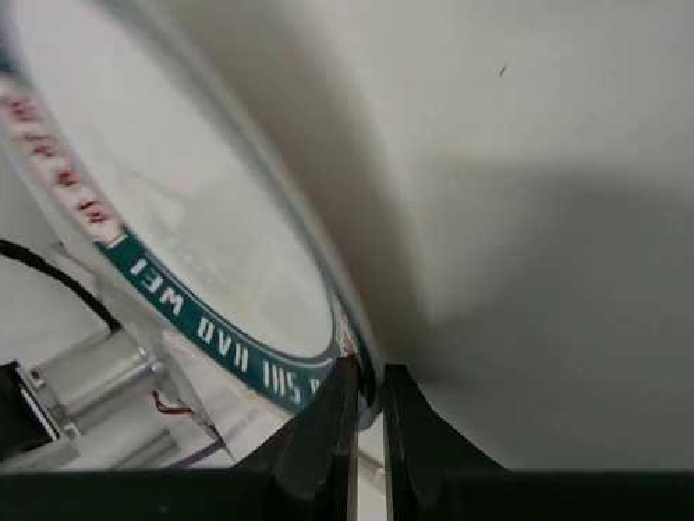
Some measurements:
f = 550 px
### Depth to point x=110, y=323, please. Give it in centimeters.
~46 centimeters

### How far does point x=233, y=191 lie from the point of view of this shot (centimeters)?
~17 centimeters

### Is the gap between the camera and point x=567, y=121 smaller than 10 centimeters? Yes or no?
Yes

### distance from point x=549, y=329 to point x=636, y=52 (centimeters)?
~5 centimeters

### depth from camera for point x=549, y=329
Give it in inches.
~4 inches

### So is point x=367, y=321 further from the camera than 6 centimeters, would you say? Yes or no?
Yes

